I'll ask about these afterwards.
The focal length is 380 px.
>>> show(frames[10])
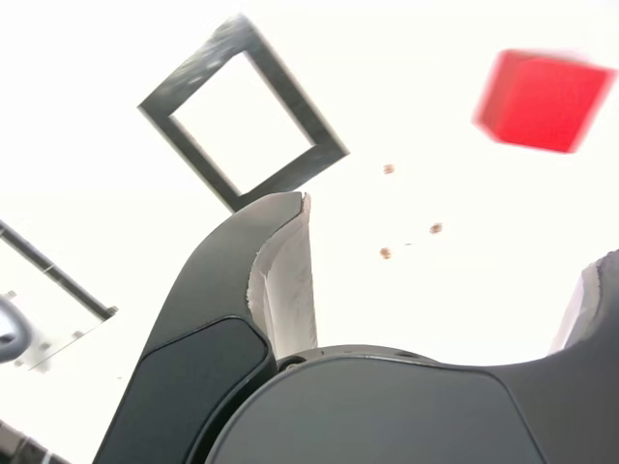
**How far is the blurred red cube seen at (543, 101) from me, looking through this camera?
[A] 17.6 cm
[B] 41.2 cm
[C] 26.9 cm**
A

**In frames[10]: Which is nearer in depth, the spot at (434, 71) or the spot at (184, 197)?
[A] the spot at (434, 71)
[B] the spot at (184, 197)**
A

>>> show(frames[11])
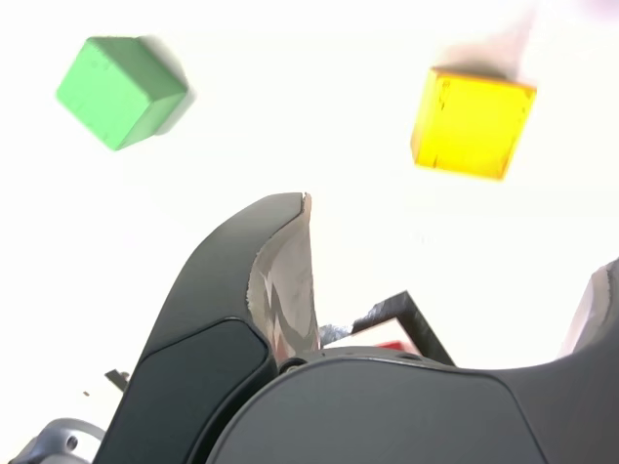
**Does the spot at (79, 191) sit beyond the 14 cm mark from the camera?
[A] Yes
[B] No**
A

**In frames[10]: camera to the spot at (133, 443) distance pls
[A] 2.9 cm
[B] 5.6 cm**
B

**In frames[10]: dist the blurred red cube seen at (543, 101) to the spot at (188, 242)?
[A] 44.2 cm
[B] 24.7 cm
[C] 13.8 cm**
B

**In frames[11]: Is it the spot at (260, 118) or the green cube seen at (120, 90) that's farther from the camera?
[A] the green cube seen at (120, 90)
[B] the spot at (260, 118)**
B

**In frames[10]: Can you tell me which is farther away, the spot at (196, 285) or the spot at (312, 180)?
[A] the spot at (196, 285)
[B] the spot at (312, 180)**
B

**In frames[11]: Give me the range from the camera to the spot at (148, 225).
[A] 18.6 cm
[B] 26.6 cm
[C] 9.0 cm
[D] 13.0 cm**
B

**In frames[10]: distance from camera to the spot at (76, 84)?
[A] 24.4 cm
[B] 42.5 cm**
A

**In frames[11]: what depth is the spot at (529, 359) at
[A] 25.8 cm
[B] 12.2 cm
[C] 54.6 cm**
A

